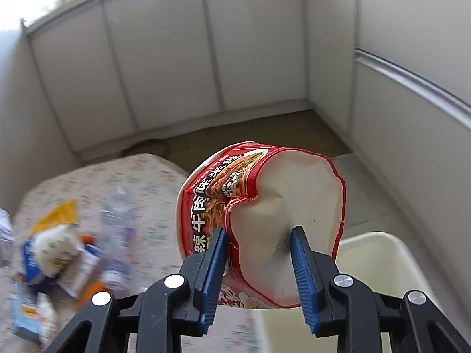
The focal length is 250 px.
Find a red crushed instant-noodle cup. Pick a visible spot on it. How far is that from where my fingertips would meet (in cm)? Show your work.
Where the fingertips would meet: pixel (262, 242), depth ≈ 12.9 cm
Red crushed instant-noodle cup: pixel (256, 190), depth ≈ 11.4 cm
Forward = object depth - fingertip depth = 11.4 - 12.9 = -1.5 cm
Right of the fingertips ≈ -0.3 cm
Down from the fingertips ≈ -2.9 cm
Total distance = √(forward² + right² + down²) = √((-1.5)² + (-0.3)² + (-2.9)²) = 3.3 cm
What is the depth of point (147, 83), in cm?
89.7
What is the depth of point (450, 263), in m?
0.417
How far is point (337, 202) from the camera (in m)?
0.139
